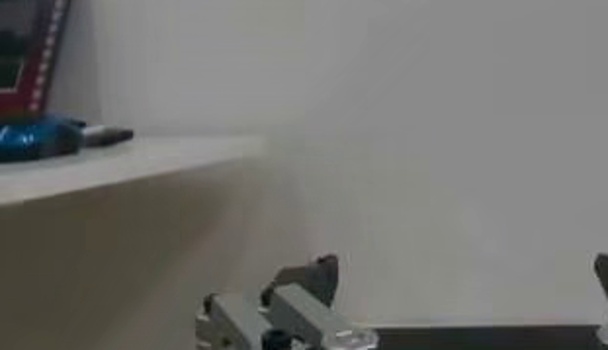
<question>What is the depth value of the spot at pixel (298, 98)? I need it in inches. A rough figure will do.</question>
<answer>29 inches</answer>
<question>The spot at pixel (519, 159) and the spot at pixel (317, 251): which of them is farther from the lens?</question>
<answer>the spot at pixel (317, 251)</answer>
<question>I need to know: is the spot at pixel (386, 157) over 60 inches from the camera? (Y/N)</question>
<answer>N</answer>
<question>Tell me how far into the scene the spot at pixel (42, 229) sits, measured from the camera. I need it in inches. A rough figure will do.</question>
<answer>35 inches</answer>
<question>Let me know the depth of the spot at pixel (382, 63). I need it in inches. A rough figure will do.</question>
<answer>27 inches</answer>
